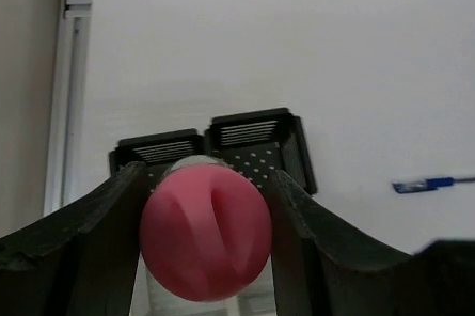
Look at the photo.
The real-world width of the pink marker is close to 39 millimetres.
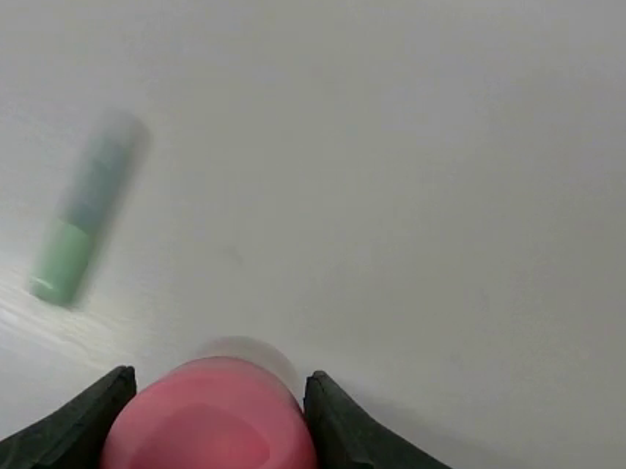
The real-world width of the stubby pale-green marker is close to 28 millimetres.
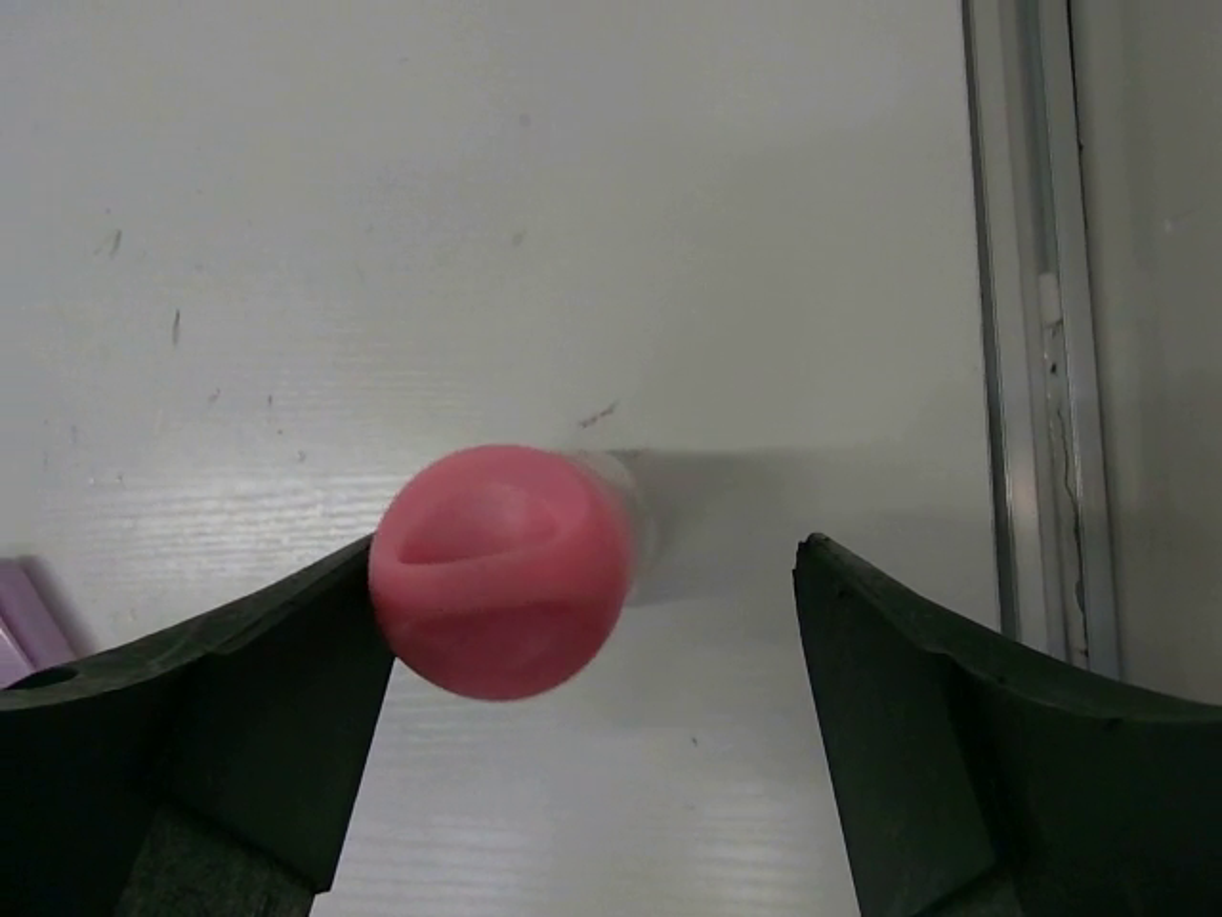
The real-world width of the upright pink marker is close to 41 millimetres.
